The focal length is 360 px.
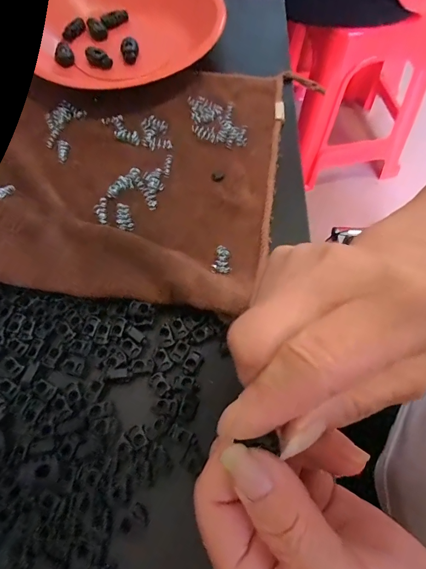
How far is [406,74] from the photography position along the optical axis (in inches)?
38.71

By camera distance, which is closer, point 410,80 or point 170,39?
point 170,39

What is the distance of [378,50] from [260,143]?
0.817 m

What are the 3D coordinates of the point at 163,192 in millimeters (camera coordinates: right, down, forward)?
(-37, -70, 273)

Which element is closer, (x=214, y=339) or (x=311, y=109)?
(x=214, y=339)

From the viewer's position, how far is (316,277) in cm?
13.4

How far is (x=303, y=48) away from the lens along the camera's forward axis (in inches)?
35.11

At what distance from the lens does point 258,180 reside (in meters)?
0.275

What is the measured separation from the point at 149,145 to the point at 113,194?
0.057m

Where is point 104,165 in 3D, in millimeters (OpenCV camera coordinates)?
(-87, -96, 287)

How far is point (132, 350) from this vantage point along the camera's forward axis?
21.9 cm

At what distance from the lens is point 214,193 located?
0.901 ft

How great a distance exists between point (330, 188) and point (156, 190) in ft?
3.853

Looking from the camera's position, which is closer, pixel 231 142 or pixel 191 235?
pixel 191 235

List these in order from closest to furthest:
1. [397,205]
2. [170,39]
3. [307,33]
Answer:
1. [170,39]
2. [307,33]
3. [397,205]

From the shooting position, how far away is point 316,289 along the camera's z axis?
0.430 feet

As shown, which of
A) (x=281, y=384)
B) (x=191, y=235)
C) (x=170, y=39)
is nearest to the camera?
(x=281, y=384)

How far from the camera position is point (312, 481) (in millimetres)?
167

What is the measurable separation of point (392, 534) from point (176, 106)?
325mm

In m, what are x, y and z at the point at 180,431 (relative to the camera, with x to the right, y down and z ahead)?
(-0.018, 0.083, 0.201)

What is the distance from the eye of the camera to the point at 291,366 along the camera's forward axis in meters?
0.124

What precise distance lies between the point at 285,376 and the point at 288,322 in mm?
19

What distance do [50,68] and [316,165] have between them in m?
0.990
